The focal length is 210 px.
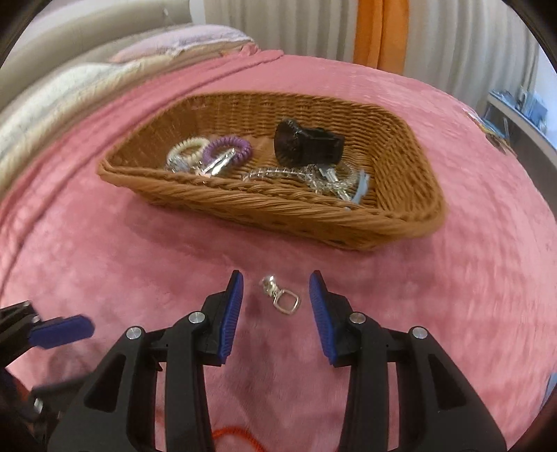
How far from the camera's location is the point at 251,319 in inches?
4.89

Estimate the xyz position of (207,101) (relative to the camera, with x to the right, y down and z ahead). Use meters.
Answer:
(-0.096, -0.170, 0.246)

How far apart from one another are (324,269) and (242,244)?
2.51 inches

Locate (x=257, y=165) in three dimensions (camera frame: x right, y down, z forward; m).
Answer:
(-0.020, -0.058, 0.202)

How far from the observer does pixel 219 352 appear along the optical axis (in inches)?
2.57

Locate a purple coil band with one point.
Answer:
(229, 143)

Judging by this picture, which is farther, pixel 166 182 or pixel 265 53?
pixel 265 53

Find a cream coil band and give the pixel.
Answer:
[188, 147]

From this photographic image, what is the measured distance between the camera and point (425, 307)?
0.12 metres

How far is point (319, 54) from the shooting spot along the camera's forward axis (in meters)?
1.32

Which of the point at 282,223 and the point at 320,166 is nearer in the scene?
the point at 282,223

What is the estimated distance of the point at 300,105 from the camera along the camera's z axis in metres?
0.23

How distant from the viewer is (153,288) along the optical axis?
136mm

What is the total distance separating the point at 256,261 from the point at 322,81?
556 mm

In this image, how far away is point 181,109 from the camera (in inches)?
9.12

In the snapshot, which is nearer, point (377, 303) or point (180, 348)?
point (180, 348)

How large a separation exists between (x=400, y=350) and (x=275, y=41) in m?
2.07

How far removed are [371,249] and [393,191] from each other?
0.180 ft

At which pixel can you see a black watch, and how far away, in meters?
(306, 145), 0.160 meters

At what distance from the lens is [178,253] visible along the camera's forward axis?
0.511ft

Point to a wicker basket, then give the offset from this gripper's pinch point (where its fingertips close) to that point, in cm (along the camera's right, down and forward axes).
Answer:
[400,222], offset (6.1, -3.8, -3.3)
